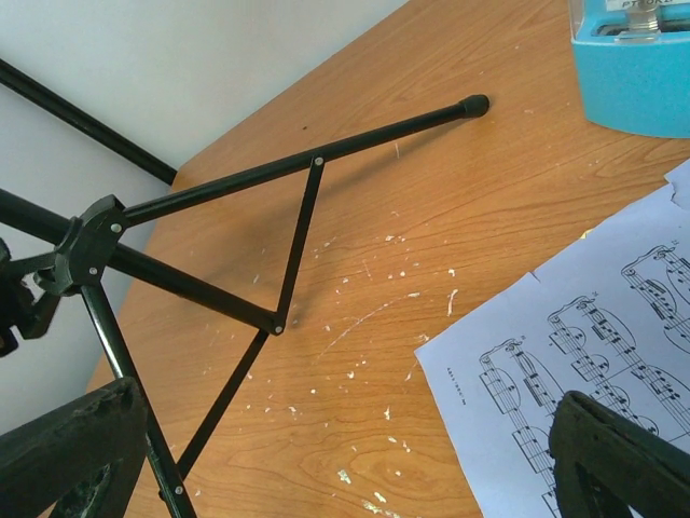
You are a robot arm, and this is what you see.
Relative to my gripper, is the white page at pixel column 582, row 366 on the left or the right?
right
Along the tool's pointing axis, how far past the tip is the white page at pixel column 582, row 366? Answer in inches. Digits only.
4.0
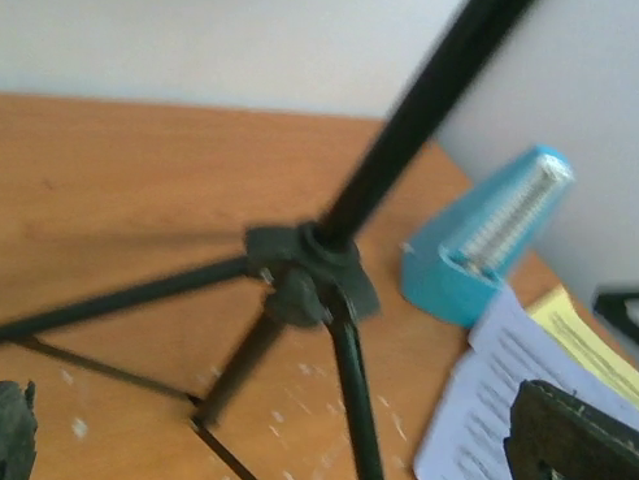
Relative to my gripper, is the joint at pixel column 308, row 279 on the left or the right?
right
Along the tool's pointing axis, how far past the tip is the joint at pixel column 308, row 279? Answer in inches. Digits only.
4.5
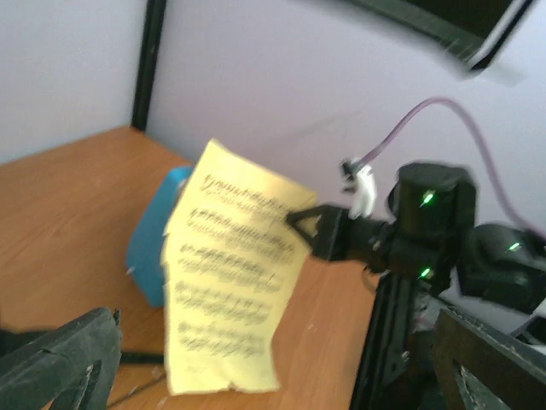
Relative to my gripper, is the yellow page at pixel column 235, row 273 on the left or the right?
left
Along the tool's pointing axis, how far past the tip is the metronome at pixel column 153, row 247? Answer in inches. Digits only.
12.8
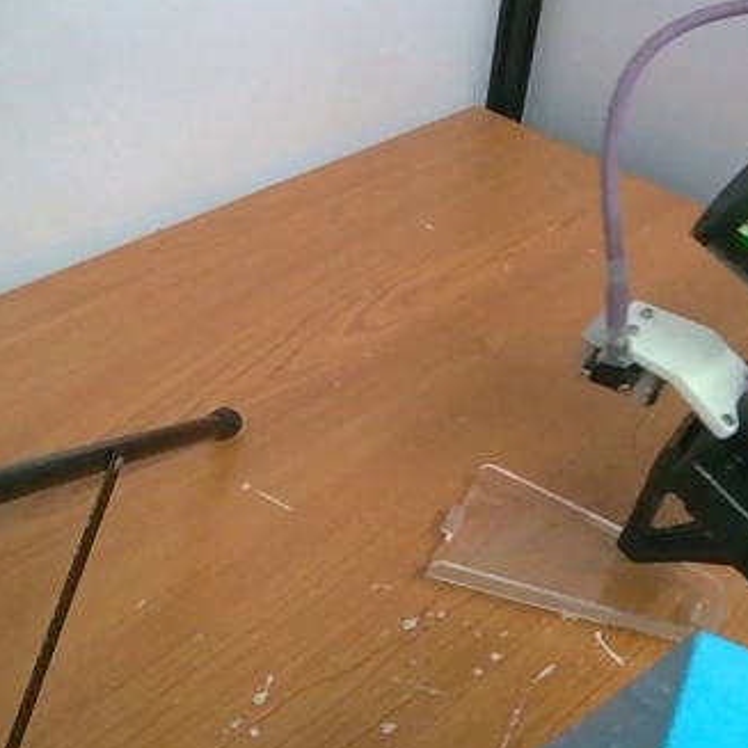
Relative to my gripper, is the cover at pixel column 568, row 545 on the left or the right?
right
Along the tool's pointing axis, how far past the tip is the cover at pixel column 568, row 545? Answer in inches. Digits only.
12.9
